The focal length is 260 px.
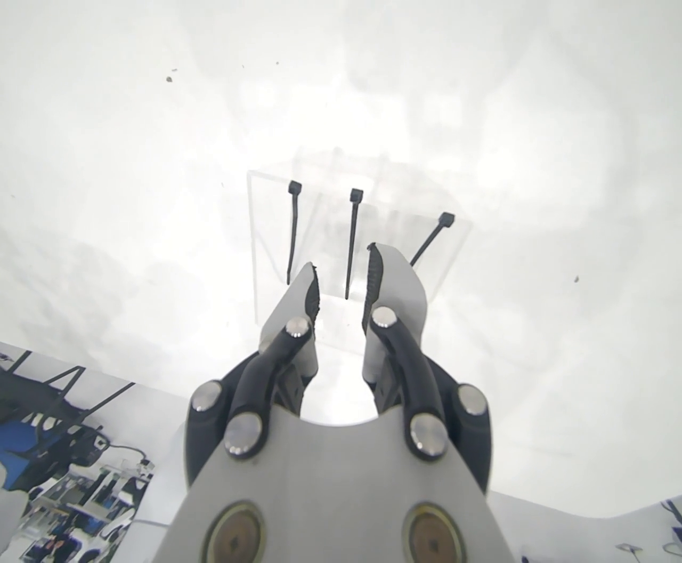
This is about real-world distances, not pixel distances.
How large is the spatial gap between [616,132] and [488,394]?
19.2cm

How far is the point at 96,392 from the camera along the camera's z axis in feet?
8.010

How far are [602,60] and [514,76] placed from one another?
2.9 cm

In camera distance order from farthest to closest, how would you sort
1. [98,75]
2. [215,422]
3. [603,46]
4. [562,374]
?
1. [562,374]
2. [98,75]
3. [603,46]
4. [215,422]

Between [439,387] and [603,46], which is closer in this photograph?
[439,387]

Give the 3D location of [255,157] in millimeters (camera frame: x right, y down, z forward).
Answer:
(-51, -64, 136)

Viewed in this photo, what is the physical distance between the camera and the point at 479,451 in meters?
0.060

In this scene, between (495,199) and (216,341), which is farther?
(216,341)

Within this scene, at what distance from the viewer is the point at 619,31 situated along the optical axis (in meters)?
0.085

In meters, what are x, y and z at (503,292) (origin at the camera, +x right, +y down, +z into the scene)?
(0.099, 0.014, 0.150)

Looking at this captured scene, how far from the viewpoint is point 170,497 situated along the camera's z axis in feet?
1.353

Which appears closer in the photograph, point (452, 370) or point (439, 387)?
point (439, 387)

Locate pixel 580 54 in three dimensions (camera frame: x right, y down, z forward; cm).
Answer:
(8.9, -8.2, 9.0)

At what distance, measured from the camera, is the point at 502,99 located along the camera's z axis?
102mm

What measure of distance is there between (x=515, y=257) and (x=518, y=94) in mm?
80

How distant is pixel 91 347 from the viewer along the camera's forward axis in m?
0.312

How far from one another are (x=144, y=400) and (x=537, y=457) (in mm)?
3211

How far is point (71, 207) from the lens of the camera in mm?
187

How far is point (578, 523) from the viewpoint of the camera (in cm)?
122.4

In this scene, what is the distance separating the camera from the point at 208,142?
0.137m

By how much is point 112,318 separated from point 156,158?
0.219 metres

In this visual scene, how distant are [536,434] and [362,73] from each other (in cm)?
30.9

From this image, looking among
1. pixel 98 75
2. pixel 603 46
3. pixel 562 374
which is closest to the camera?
pixel 603 46
